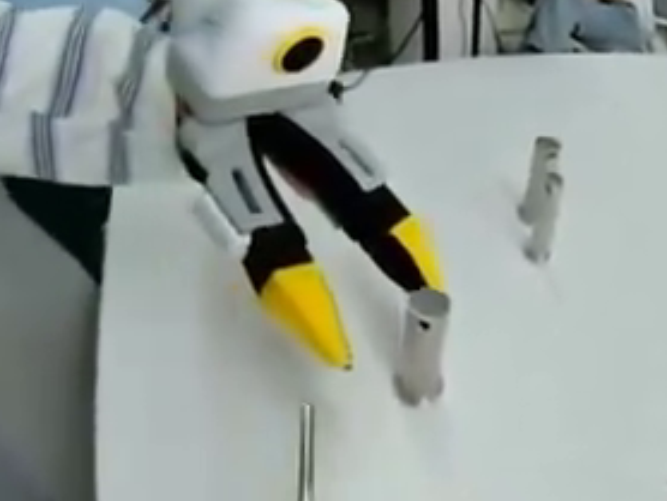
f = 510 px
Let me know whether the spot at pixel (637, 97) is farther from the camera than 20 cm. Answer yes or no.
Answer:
Yes
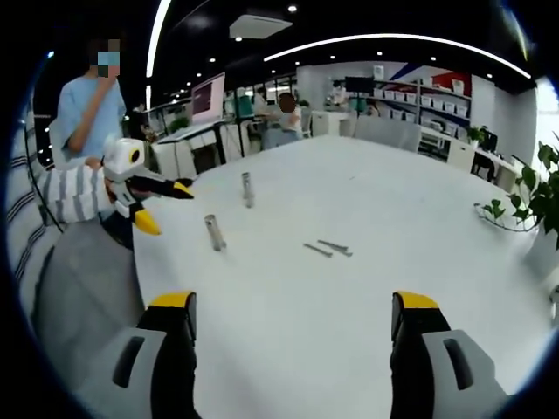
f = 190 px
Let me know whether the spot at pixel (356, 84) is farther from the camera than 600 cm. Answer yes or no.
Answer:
No
